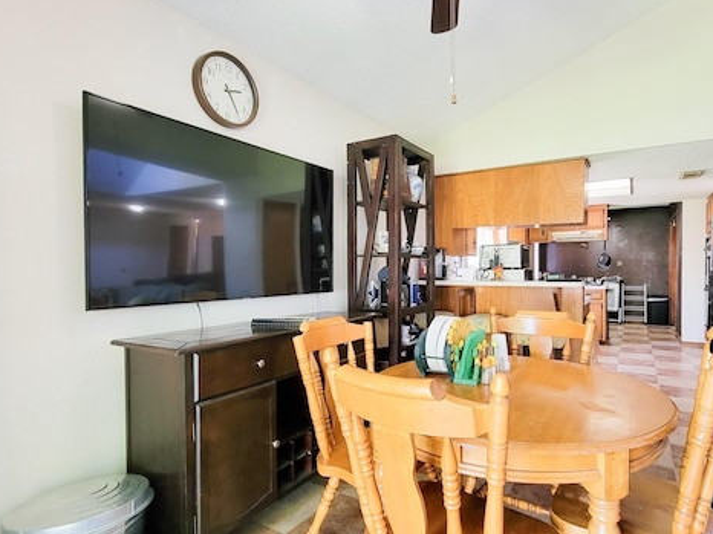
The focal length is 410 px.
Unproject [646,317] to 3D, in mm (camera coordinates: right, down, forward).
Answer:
(5908, 1024, 7606)

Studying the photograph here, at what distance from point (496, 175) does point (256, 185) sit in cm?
245

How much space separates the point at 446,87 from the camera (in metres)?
3.28

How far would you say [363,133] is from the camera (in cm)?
333

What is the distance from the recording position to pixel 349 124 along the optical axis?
10.5 feet

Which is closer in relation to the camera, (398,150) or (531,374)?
(531,374)

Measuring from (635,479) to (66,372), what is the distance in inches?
83.3

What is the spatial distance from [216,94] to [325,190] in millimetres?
808

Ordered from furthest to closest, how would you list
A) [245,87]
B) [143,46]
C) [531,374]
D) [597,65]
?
1. [597,65]
2. [245,87]
3. [143,46]
4. [531,374]

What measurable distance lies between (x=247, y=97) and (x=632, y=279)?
8602 millimetres

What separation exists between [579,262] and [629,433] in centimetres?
871

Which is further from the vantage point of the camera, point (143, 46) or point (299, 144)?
point (299, 144)

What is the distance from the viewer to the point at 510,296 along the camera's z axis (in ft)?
12.6

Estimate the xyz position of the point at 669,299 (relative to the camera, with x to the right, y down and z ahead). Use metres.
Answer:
(6.23, 0.63, 7.40)

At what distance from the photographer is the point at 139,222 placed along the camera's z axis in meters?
1.81

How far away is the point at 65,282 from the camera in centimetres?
173

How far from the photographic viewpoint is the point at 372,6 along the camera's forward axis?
7.70 feet

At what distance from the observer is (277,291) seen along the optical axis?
2.42m

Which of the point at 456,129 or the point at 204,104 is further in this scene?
the point at 456,129

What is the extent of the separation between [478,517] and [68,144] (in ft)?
6.46

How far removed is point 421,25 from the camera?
2.53m

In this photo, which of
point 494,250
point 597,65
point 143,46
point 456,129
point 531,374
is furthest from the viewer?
point 494,250

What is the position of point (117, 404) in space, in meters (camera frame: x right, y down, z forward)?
(-0.99, 0.58, 1.84)
